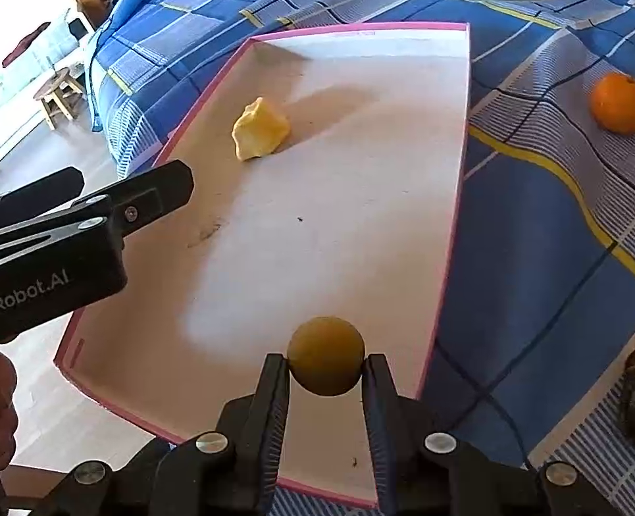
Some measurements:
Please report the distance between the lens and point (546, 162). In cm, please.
18.0 cm
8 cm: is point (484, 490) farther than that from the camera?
No
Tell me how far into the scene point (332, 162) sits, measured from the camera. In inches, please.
9.2 in
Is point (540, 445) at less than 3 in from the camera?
No
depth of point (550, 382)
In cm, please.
13.8 cm
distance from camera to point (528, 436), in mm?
130 mm
